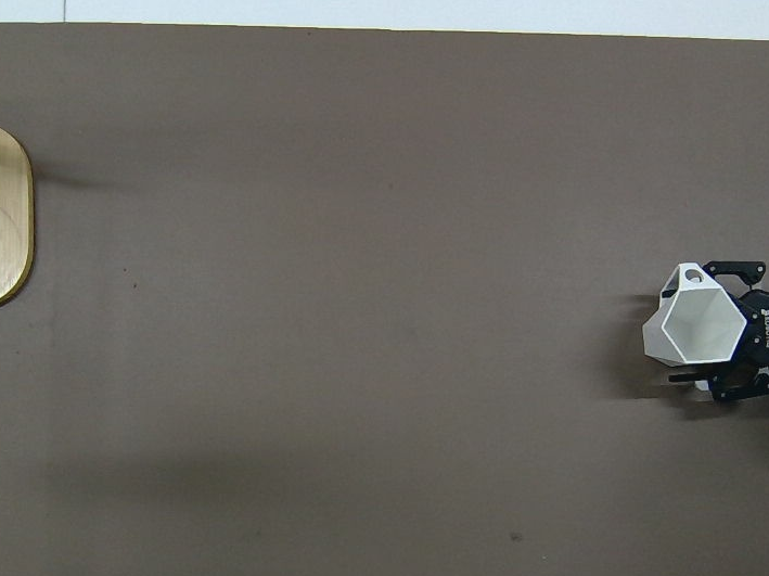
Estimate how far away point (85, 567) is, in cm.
83.0
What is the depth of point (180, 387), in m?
0.847
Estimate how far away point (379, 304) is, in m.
0.858
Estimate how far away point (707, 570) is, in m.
0.838
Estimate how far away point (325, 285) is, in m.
0.860
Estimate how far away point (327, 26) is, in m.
0.885
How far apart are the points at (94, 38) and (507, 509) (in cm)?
73.7
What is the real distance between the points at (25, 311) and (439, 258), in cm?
48.2
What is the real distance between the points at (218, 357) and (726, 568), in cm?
62.7
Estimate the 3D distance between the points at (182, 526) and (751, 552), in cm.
64.6
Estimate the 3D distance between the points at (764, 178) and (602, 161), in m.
0.193
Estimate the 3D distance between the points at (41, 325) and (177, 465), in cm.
22.4
